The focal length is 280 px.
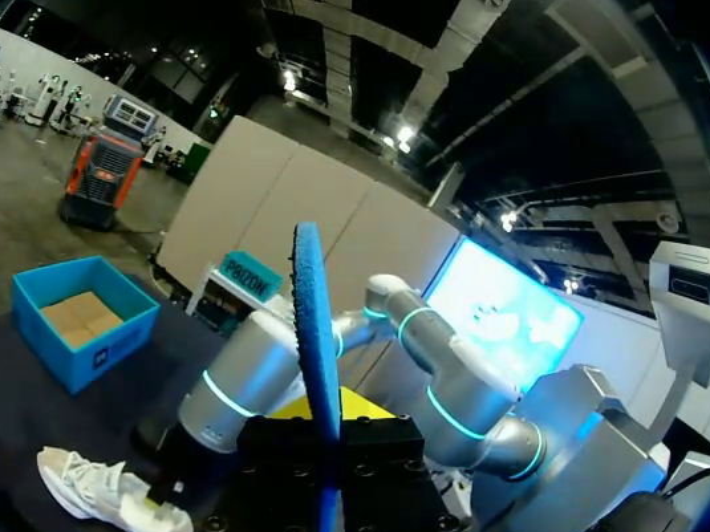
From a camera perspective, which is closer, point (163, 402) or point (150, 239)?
point (163, 402)

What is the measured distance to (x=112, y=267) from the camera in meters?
0.63

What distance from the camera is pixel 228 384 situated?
283 millimetres

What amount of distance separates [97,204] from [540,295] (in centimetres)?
407.9

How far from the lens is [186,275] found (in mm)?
2387

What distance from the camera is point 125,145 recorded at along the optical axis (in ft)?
6.58

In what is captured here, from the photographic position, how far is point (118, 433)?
0.35 meters

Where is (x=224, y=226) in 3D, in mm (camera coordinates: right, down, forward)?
(-1176, -376, 2347)

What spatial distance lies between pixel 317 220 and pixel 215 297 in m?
1.02

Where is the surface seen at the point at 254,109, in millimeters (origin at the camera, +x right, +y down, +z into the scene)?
(-2905, -4746, 7074)

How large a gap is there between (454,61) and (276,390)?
4566mm

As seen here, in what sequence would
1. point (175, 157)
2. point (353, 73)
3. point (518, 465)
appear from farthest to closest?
point (175, 157)
point (353, 73)
point (518, 465)

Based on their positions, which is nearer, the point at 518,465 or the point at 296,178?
the point at 518,465

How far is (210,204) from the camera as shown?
7.722 ft

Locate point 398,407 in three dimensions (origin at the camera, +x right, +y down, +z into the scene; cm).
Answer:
(40.5, 124.1, 222.9)

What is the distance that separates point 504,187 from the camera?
5.66m

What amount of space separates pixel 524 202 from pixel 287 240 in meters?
5.90

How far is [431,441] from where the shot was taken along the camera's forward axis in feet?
1.05

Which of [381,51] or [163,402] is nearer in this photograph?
[163,402]

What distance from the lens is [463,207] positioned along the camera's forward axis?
7.22 m

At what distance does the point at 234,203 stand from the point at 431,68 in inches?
146.32

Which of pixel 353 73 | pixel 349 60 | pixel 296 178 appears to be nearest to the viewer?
pixel 296 178

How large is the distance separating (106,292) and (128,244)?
254.2 centimetres
